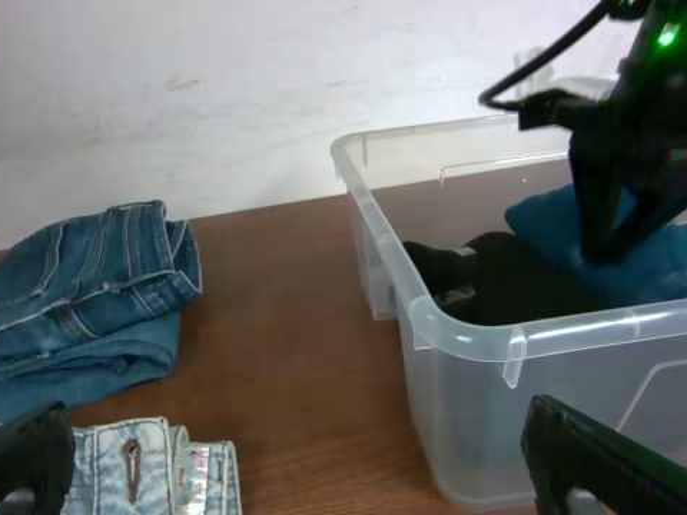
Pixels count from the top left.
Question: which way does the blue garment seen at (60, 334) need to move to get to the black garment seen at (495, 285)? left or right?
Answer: right

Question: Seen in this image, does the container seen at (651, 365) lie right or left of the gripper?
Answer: right

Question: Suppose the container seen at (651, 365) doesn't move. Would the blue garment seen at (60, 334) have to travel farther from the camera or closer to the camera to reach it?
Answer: closer

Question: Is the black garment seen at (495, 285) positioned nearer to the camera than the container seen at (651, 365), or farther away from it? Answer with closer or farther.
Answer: farther

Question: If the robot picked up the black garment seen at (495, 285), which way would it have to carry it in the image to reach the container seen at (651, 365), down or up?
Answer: down

